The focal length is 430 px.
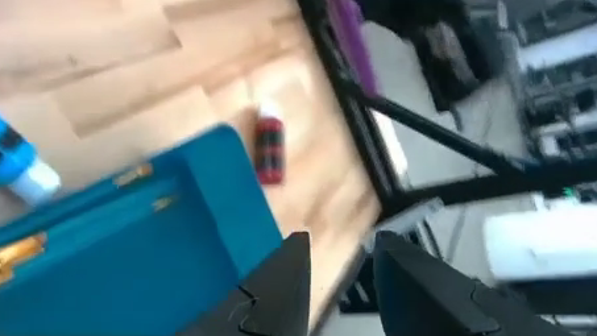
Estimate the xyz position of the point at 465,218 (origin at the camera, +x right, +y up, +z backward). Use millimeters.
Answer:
(1490, -446, -3765)

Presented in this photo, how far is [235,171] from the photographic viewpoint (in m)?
0.41

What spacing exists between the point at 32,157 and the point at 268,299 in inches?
10.78

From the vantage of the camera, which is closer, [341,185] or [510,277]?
[341,185]

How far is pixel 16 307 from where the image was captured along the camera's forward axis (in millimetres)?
277

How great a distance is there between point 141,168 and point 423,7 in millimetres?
263

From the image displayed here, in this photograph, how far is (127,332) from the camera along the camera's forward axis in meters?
0.34

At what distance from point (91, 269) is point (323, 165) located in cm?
37.1

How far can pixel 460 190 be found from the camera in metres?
0.68

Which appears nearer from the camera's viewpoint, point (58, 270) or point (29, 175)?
point (29, 175)

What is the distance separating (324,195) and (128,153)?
31.0cm

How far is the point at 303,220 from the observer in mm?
560

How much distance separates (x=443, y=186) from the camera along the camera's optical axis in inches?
27.11

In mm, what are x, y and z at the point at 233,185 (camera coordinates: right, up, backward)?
(-62, -17, -411)

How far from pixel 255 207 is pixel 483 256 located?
409.8 cm

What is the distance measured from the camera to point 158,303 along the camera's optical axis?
1.193 feet

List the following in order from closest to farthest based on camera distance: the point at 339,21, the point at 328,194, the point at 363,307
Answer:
the point at 339,21 < the point at 328,194 < the point at 363,307

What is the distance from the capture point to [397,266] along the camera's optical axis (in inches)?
3.38

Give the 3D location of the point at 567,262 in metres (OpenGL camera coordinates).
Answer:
(2.407, -0.850, -3.745)

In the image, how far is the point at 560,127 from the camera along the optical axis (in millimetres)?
4066

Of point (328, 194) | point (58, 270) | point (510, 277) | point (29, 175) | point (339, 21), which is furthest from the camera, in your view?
point (510, 277)

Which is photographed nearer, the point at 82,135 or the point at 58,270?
the point at 58,270

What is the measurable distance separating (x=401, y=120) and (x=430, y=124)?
4.4 cm
